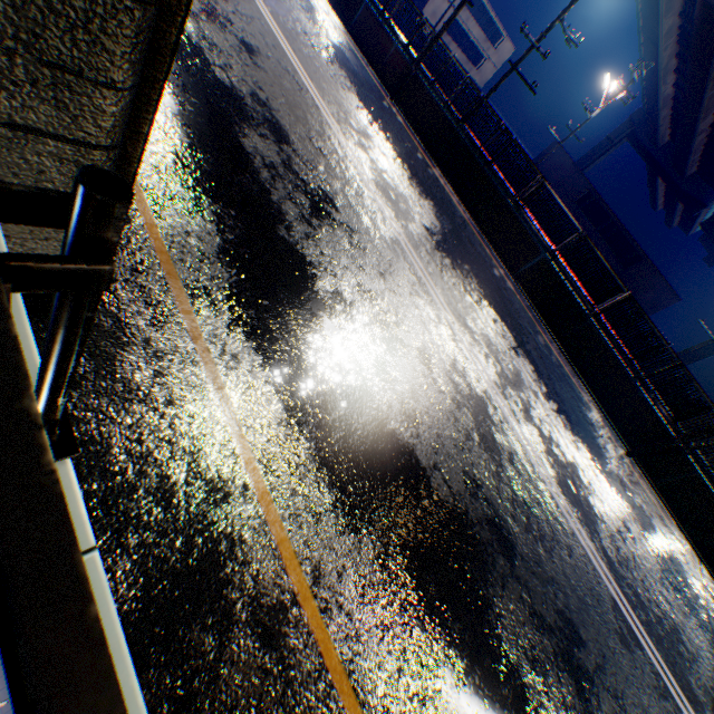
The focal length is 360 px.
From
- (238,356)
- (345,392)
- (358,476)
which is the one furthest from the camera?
(345,392)

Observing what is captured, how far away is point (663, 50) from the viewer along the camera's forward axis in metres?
28.9

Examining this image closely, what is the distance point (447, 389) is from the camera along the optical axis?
6418mm

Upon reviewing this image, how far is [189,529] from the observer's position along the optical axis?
2797 mm

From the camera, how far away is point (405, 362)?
597 centimetres

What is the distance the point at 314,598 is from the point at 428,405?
10.9ft

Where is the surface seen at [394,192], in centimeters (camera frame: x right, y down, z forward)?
(103, -452, 981)

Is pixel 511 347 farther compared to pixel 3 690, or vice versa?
pixel 3 690

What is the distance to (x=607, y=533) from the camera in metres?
7.77

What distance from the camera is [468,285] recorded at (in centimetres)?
995

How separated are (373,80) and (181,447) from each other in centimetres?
1741

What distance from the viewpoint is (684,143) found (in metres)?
37.2

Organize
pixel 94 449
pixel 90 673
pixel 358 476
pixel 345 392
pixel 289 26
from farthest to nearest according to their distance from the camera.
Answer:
pixel 289 26, pixel 345 392, pixel 358 476, pixel 94 449, pixel 90 673

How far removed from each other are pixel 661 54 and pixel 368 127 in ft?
115

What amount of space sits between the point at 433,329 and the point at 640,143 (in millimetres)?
63474

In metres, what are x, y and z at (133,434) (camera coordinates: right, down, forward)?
(-1.80, 0.62, 2.87)

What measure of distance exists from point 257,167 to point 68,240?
6.14m

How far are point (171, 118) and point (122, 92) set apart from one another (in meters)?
4.11

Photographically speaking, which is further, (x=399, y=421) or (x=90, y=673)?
(x=399, y=421)

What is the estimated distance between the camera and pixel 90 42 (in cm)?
165

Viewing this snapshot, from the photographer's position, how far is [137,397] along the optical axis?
3.03 metres

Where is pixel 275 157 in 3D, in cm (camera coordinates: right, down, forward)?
(-150, -364, 653)

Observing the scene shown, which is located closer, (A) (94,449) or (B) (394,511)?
(A) (94,449)
